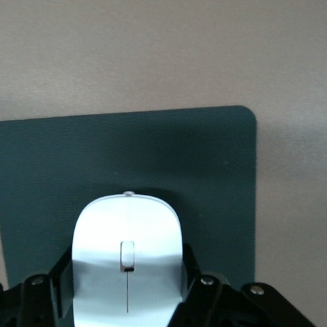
Prompt: If I'm looking through this camera, how far away is point (184, 251)?
Response: About 0.146m

Prompt: Between point (155, 129) and the mouse near (127, 255), which is nearer the lens?
Response: The mouse near (127, 255)

Prompt: Please give distance of point (314, 308) from the mouse near (127, 255).
Response: About 0.136m

Prompt: What's the depth to point (57, 81)?
Response: About 0.150m

Prompt: Between point (160, 208) and point (216, 13), which is nearer the lens?
Response: Point (160, 208)

Prompt: How far away from the viewer does point (21, 134) sit?
Response: About 0.153m

Prompt: Looking at this photo, what's the depth of point (314, 308)?
Response: About 0.176m

